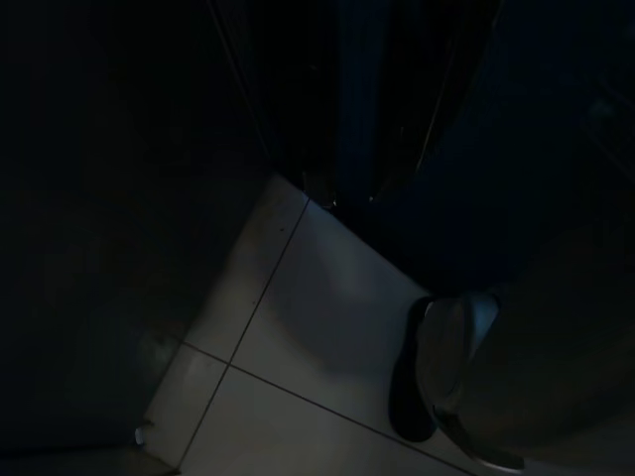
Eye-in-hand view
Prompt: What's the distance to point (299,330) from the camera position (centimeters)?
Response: 62.1cm

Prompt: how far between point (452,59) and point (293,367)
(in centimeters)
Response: 58.4cm

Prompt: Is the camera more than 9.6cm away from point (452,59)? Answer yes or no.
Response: no

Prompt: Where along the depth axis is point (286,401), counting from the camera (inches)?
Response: 23.1in

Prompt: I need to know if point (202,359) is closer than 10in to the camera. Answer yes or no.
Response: no

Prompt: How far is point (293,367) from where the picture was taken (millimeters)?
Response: 602mm

